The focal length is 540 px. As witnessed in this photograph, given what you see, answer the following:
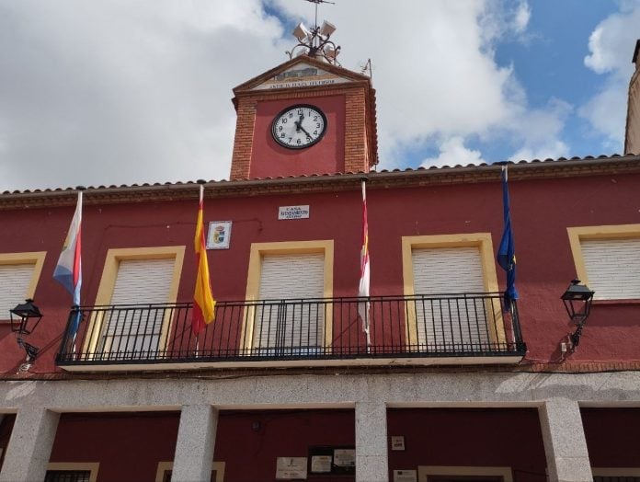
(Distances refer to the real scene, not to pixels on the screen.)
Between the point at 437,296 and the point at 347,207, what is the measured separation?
215cm

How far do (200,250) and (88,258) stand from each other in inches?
96.4

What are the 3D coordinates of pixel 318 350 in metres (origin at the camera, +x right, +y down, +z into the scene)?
(-0.02, 1.62, 8.08)

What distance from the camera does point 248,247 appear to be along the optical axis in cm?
898

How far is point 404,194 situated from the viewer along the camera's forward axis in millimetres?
9047

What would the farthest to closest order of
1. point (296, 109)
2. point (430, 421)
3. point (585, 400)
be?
1. point (296, 109)
2. point (430, 421)
3. point (585, 400)

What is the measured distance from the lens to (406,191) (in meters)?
9.06

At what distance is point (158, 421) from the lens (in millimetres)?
8914

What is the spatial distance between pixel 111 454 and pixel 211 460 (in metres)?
2.34

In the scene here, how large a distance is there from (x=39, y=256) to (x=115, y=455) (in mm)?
3613

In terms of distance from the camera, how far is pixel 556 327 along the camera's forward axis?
765cm

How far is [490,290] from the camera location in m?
8.03

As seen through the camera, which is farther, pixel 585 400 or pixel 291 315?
pixel 291 315

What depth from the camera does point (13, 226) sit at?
387 inches

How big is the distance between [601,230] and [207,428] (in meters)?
6.39

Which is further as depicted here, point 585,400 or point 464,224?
point 464,224

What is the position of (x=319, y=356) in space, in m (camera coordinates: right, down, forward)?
(-0.01, 1.57, 7.41)

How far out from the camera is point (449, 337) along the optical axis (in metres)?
7.98

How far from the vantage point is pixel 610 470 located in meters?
7.57

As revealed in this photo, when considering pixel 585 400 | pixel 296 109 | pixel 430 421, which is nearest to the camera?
pixel 585 400

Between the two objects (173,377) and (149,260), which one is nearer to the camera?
(173,377)

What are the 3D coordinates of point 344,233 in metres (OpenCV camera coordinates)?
(0.40, -0.13, 8.87)

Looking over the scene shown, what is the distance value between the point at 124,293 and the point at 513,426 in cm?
650
